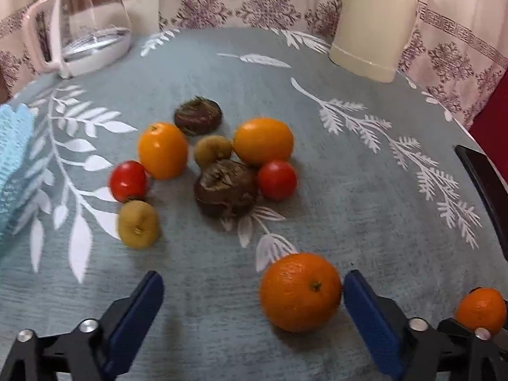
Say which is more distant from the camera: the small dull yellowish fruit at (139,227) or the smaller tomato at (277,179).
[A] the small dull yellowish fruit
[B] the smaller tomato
B
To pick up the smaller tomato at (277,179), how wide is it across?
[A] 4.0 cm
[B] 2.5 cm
B
